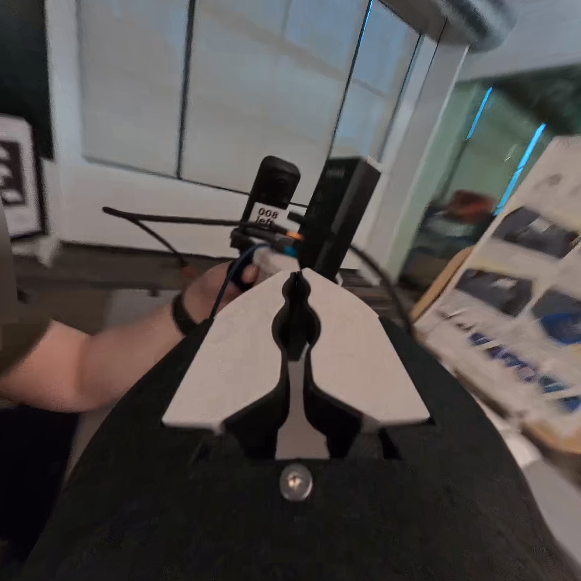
[INFO] est. distance the hub @ (341, 219) to the instruction board @ (541, 298): 0.5 m
[INFO] farthest of pixel (406, 45) and the hub @ (341, 219): pixel (406, 45)
[INFO] farther from viewpoint pixel (392, 49) vs the instruction board @ (541, 298): pixel (392, 49)
[INFO] pixel (481, 326) camera distance: 0.5 m
[INFO] distance from camera to pixel (567, 237): 0.4 m
[INFO] pixel (567, 237) ↔ pixel (481, 326) distance: 0.2 m
